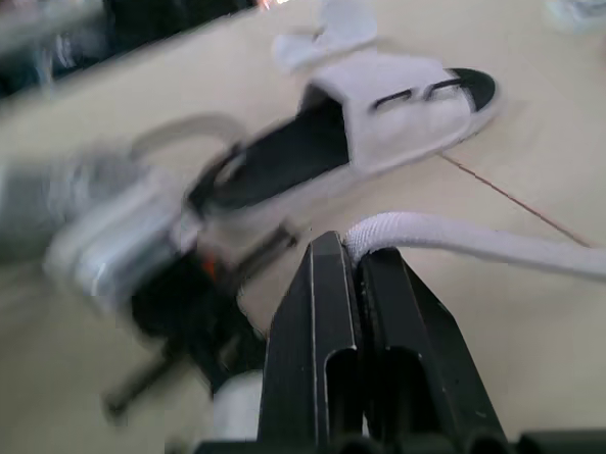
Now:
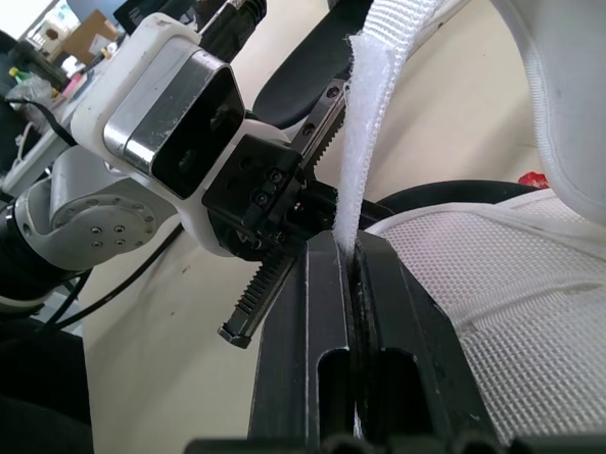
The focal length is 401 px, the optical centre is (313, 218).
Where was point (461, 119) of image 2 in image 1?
hidden
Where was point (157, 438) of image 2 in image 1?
out of view
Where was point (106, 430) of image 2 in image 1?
out of view
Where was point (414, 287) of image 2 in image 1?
on the gripper
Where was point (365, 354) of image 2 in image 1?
on the gripper
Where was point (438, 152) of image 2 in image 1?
hidden
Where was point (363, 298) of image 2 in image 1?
on the gripper
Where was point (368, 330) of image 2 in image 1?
on the gripper
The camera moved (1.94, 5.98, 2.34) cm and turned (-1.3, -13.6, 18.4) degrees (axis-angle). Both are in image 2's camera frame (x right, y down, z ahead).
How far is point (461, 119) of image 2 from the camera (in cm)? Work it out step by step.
Same point in image 1: hidden, so can't triangulate
Estimated depth ≈ 19.6 cm
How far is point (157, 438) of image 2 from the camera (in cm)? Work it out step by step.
Same point in image 1: out of view, so can't triangulate
Estimated depth ≈ 20.3 cm
